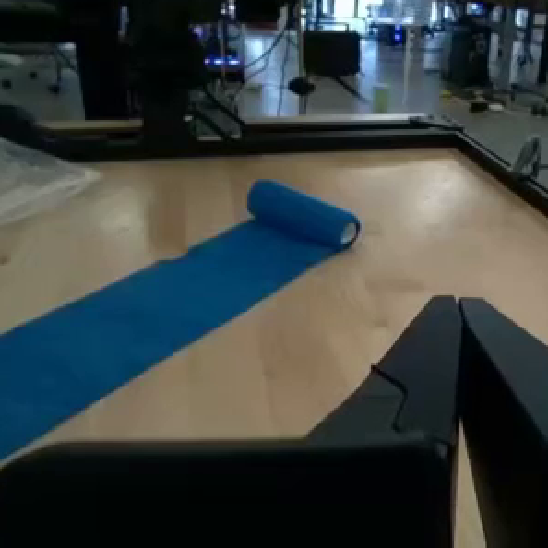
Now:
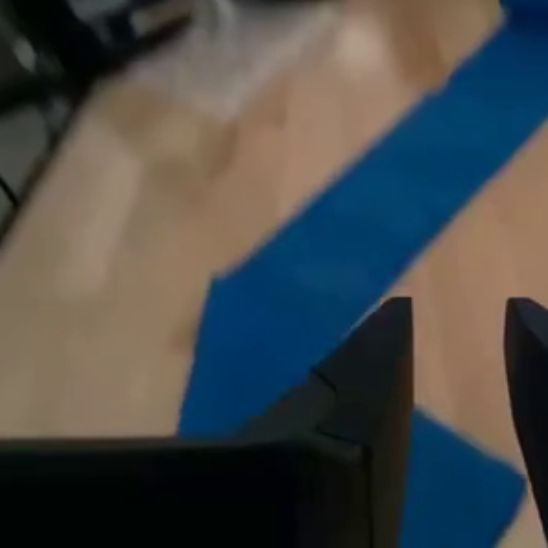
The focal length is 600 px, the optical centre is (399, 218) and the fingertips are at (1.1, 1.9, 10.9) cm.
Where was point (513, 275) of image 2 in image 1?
[184, 425]
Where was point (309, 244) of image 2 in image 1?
out of view
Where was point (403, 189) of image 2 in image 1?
[108, 337]
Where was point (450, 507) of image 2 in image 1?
out of view
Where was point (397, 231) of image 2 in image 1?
[84, 374]
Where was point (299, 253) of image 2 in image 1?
out of view
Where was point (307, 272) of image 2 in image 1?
out of view
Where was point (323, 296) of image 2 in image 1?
out of view
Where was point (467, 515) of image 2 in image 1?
out of view
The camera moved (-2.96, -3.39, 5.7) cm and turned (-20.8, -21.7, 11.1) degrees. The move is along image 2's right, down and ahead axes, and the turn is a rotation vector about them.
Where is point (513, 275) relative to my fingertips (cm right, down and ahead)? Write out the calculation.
Match in image 1: (184, 425)
Lens distortion: small
Corrected for the turn = (184, 425) rotated by (20.8, 21.7, -11.1) degrees = (445, 206)
Shift in y = 206 - 275 = -69 px
Pixels from centre = 206 - 218 = -12 px
Depth = (focal length * move down - pixels from centre * move ahead) / shift = (600 * (-3.39) - (-12) * 5.7) / (-69) = (-2034 - (-68.4)) / (-69) = -1965.6 / (-69) = 28.5 cm
Right of the camera = (x - centre x) * depth / focal length = (513 - 399) * 28.5 / 600 = 5.4 cm
Down from the camera = (y - centre y) * depth / focal length = (275 - 218) * 28.5 / 600 = 2.7 cm
Offset = (right, down, depth) - fingertips = (5.4, 2.7, 28.5) - (1.1, 1.9, 10.9) = (4.3, 0.8, 17.6) cm
Is that point where the fingertips would close? no
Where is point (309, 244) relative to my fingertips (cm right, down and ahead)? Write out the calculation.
Match in image 1: out of view, so can't triangulate
Depth by eye ~ 35.4 cm
Right of the camera = (x - centre x) * depth / focal length = (309 - 399) * 35.4 / 600 = -5.3 cm
Down from the camera = (y - centre y) * depth / focal length = (244 - 218) * 35.4 / 600 = 1.5 cm
Offset = (right, down, depth) - fingertips = (-5.3, 1.5, 35.4) - (1.1, 1.9, 10.9) = (-6.4, -0.4, 24.5) cm
Is that point where the fingertips would close? no
